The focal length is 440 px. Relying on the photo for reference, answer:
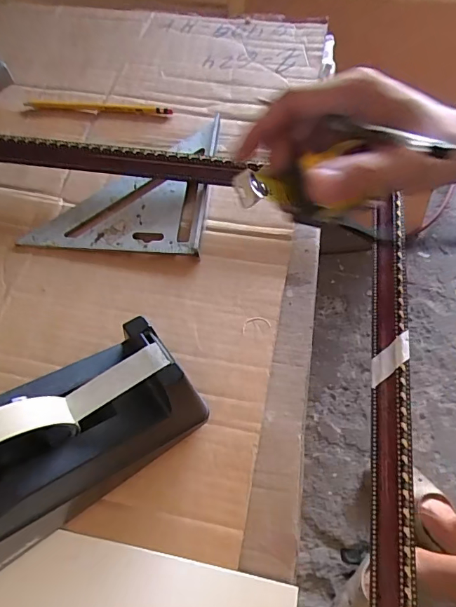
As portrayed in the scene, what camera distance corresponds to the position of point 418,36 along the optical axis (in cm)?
108.1

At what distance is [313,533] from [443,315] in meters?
0.687

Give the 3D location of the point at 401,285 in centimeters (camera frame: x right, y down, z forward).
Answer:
(14.4, -1.5, 36.2)

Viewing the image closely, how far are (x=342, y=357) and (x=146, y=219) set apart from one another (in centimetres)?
87.2

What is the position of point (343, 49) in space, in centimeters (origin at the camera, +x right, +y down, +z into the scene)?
(31.6, -69.7, 120.0)

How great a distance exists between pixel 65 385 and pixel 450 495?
3.385ft

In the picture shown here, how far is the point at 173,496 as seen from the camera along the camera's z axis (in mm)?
323

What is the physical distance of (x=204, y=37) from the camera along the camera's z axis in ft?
1.952

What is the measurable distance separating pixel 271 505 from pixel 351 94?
0.279m

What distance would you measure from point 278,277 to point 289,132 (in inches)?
6.44

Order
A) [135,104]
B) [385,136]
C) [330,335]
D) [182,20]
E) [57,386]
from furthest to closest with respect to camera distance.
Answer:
[330,335] → [182,20] → [135,104] → [57,386] → [385,136]

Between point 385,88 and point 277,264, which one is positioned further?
point 277,264

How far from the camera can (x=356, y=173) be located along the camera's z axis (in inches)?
8.92

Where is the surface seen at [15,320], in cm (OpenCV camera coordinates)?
(-19.2, 1.6, 39.6)

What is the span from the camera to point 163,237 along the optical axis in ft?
1.401

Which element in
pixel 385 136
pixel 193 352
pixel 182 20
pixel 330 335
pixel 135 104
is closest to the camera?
pixel 385 136

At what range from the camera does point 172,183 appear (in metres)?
0.448

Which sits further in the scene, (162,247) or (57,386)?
(162,247)

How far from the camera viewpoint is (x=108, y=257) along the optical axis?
42.6 centimetres

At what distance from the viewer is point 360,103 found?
248 mm

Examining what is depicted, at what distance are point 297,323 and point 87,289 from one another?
0.198 m

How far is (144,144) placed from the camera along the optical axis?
51.0 centimetres

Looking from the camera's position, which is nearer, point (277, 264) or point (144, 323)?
point (144, 323)
